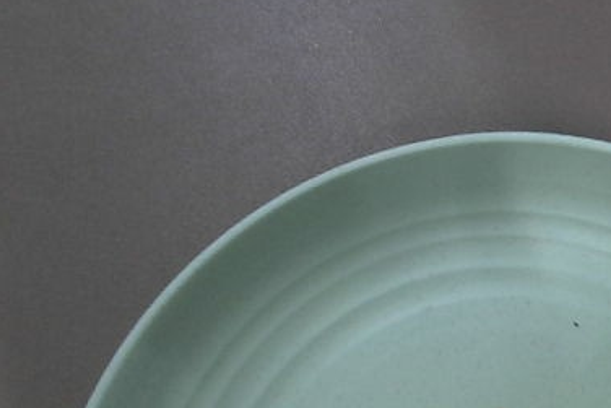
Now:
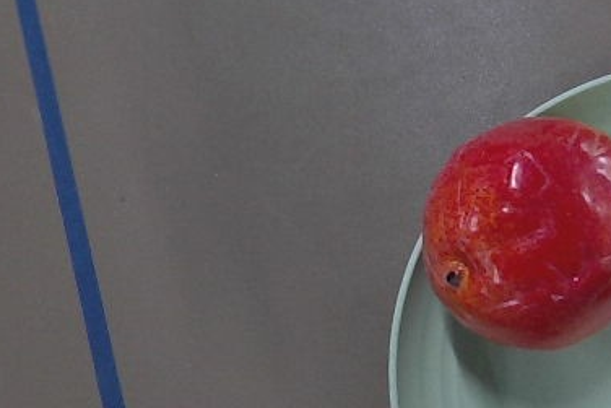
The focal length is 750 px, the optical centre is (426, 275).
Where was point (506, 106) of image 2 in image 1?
[325, 169]
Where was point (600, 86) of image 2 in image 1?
[455, 156]
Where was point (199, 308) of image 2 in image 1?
out of view
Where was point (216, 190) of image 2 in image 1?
out of view
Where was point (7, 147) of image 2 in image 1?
out of view
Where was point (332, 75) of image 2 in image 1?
[69, 113]
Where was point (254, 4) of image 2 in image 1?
out of view
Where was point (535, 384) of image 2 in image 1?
out of view
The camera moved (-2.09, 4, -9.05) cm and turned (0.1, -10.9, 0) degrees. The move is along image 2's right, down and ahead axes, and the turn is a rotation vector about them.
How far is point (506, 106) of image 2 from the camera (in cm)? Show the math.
Same point in image 1: (325, 169)
Lens distortion: small
Corrected for the turn = (325, 169) rotated by (-0.1, 10.9, 0) degrees = (468, 171)
Parallax in y = 171 - 106 = 65 px
Pixels from centre = 171 - 275 = -104 px
Depth = (focal length * move down - pixels from centre * move ahead) / parallax = (750 * 4 - (-104) * (-9.05)) / 65 = (3000 - 941.2) / 65 = 2058.8 / 65 = 31.7 cm
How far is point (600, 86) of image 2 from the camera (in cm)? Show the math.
Same point in image 1: (455, 156)
Lens distortion: small
Corrected for the turn = (455, 156) rotated by (-0.1, 10.9, 0) degrees = (601, 154)
Parallax in y = 154 - 86 = 68 px
Pixels from centre = 154 - 275 = -121 px
Depth = (focal length * move down - pixels from centre * move ahead) / parallax = (750 * 4 - (-121) * (-9.05)) / 68 = (3000 - 1095.05) / 68 = 1904.95 / 68 = 28.0 cm
